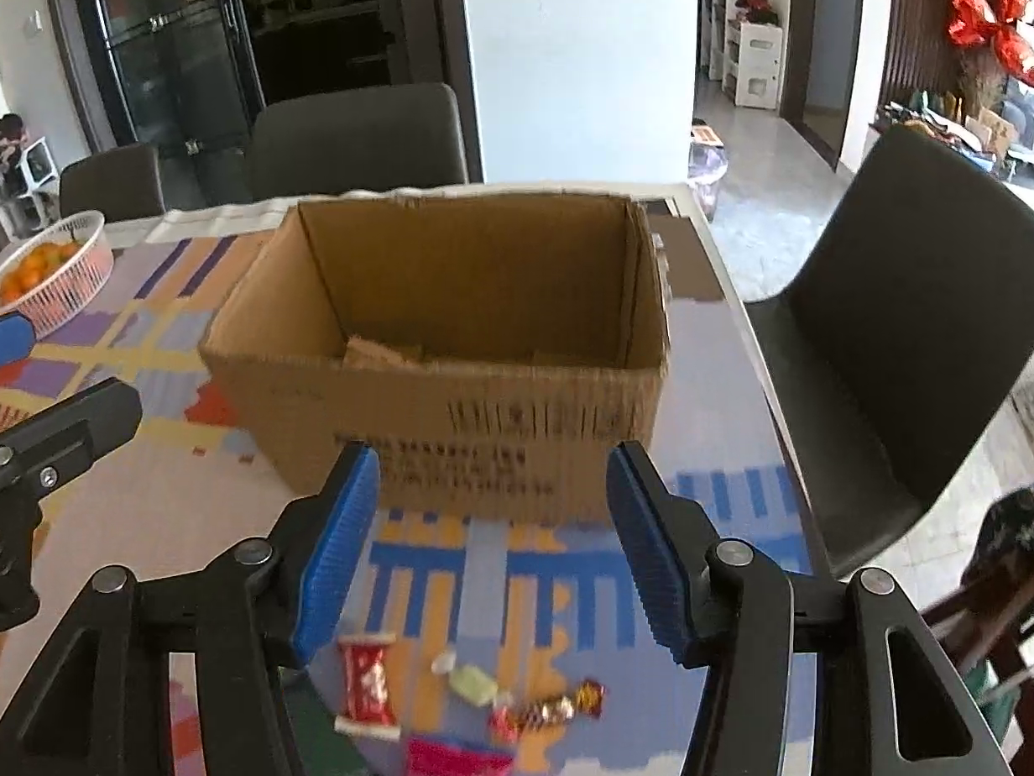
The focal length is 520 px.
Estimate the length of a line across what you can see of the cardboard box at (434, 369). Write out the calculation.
Physical size ≈ 19.9 cm
Opposite edges: (434, 197), (434, 511)
Size in the image = 511 − 197 = 314 px
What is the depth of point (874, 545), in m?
0.449
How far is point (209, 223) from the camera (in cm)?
69.0
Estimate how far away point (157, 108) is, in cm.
155.3
